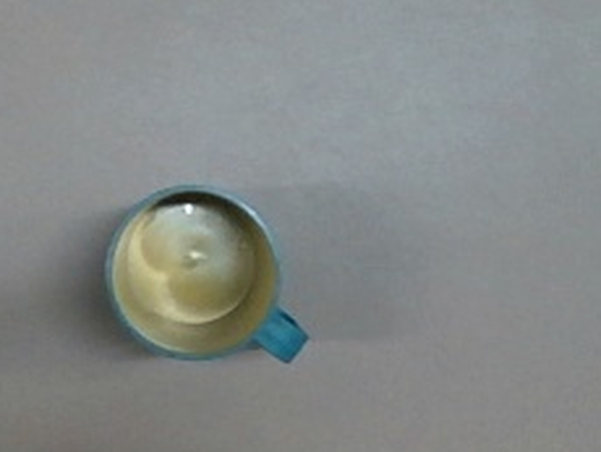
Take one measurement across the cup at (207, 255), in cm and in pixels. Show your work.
Actual size ≈ 9.4 cm
Opposite edges: (204, 359), (209, 187)
Size in pixels = √((209 - 204)² + (359 - 187)²) = 172 px
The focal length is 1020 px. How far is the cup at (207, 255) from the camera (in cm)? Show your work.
Distance from the camera = focal length × actual size / size in pixels = 1020 × 9.4 / 172 = 55.7 cm
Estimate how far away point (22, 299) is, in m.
0.57
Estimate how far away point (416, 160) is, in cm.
55.8
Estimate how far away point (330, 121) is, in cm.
55.4
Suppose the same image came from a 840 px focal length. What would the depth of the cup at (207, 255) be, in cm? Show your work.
Distance from the camera = focal length × actual size / size in pixels = 840 × 9.4 / 172 = 45.9 cm
